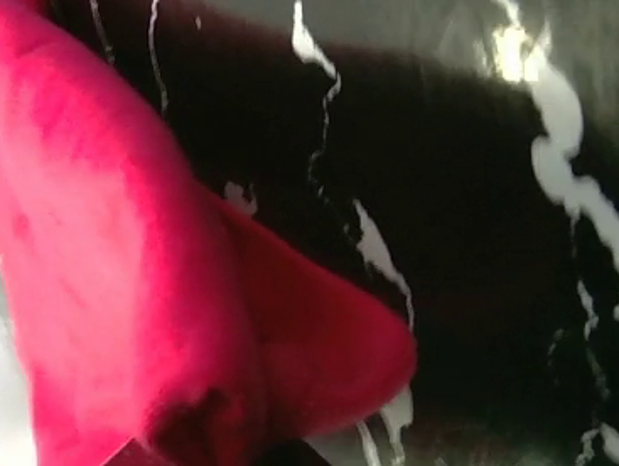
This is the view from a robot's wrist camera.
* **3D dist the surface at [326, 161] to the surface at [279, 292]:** 0.9 inches
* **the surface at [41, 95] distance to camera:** 5.6 inches
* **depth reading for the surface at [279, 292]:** 4.4 inches
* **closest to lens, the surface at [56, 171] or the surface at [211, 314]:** the surface at [211, 314]
